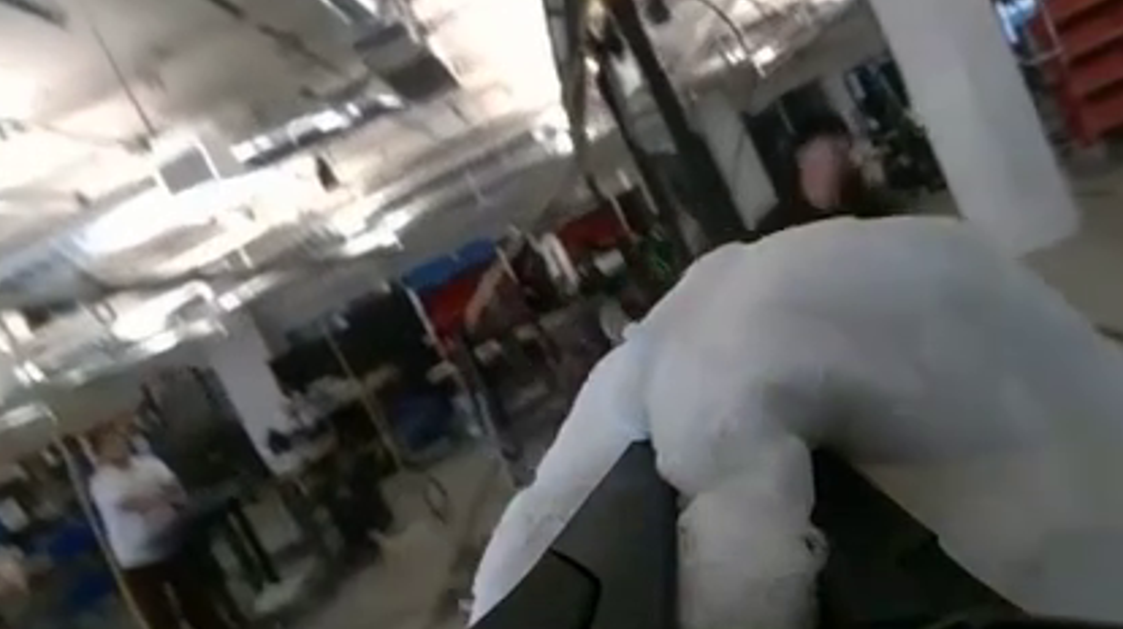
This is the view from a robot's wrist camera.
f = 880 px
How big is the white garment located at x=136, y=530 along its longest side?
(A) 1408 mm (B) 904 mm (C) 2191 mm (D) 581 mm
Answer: D
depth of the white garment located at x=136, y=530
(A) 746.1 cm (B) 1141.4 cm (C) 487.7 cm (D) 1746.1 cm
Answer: C
